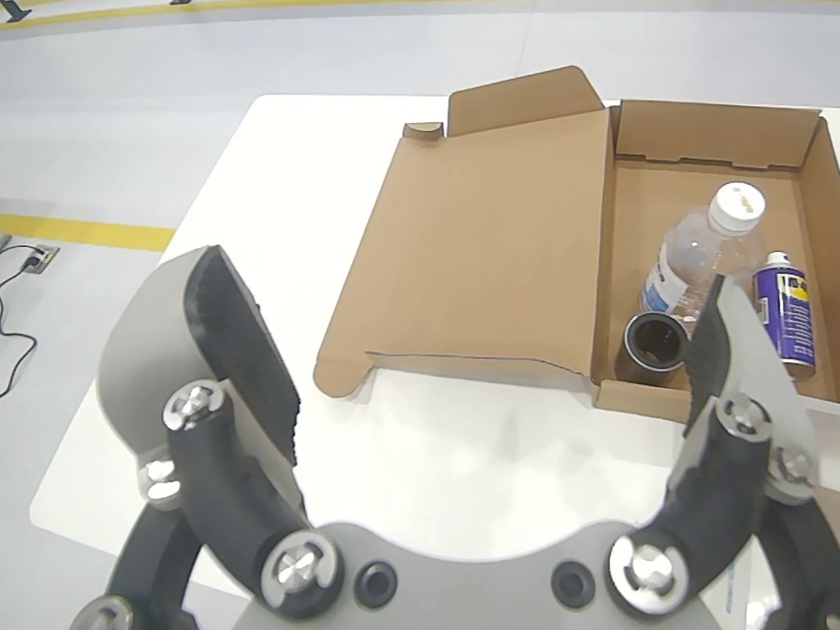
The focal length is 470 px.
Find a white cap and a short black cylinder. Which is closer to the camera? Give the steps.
White cap: pixel (735, 211), depth ≈ 29.1 cm
Short black cylinder: pixel (652, 351), depth ≈ 37.8 cm
Comparison: 29.1 < 37.8
Closer: white cap
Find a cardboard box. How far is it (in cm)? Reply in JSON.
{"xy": [516, 229], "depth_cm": 47.2}
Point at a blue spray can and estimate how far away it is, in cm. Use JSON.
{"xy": [783, 305], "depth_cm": 39.6}
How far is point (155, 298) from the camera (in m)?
0.096
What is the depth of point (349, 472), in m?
0.414
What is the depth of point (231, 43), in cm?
234.6
